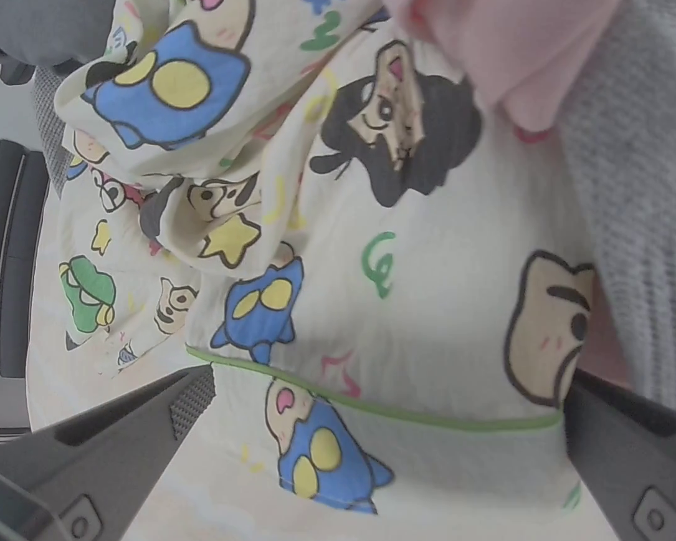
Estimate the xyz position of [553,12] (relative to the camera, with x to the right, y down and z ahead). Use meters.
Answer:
(0.036, -0.041, 0.035)

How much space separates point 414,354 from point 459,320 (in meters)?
0.017

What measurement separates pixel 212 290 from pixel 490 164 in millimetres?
120

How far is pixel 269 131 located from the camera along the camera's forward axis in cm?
9.1

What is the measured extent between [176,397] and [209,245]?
0.052 meters

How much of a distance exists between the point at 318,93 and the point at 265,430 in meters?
0.117

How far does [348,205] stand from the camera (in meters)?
0.105

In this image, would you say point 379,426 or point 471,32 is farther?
point 379,426

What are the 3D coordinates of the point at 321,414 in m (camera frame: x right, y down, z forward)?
(-0.006, 0.046, 0.101)

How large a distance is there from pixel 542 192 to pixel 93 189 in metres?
0.199

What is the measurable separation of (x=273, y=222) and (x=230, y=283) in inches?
1.80

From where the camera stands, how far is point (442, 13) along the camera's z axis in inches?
2.03

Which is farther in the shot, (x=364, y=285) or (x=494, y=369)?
(x=364, y=285)

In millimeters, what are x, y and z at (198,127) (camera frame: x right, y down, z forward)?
(-36, -35, 72)

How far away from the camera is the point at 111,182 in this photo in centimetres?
12.9

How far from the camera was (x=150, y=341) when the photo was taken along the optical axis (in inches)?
6.84

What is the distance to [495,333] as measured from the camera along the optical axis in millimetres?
75

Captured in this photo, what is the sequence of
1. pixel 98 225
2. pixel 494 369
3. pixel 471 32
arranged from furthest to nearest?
pixel 98 225
pixel 494 369
pixel 471 32

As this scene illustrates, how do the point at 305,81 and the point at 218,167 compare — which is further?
the point at 218,167

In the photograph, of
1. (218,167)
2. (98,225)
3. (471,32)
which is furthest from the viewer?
(98,225)

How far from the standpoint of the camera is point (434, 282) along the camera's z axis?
88 millimetres

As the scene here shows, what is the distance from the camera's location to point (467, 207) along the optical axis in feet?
0.263

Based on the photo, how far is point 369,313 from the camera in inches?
4.07
